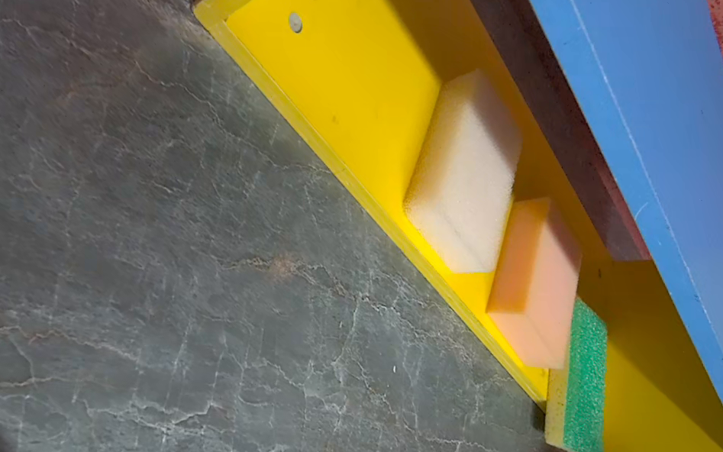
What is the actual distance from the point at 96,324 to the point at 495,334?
0.294 m

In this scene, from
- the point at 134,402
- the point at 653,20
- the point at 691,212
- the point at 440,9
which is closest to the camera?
the point at 134,402

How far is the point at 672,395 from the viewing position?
0.504 metres

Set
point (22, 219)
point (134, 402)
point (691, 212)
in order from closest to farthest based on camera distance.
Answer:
point (22, 219), point (134, 402), point (691, 212)

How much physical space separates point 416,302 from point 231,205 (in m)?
0.156

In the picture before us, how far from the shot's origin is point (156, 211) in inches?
8.32

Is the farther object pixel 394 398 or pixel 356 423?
pixel 394 398

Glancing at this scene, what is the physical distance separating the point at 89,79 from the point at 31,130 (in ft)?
0.104

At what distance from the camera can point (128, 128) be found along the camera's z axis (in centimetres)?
20.5

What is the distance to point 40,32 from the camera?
7.13 inches

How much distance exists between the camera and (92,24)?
0.197 m

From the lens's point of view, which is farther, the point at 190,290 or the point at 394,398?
the point at 394,398

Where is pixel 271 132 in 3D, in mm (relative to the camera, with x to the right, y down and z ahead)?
(-49, -45, 266)

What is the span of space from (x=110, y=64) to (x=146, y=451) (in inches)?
5.88

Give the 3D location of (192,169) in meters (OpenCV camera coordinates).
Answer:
(-0.078, -0.024, 0.227)

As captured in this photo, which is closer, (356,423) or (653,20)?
(653,20)

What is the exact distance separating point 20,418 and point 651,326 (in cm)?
55.4

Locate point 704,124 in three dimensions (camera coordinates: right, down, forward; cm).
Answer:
(19.1, -5.4, 32.7)

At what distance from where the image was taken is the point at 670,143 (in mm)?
265

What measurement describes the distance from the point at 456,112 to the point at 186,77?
0.182 m

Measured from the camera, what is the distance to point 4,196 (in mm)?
166

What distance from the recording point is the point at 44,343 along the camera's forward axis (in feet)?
0.564

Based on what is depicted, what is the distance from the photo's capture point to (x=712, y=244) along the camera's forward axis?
316mm
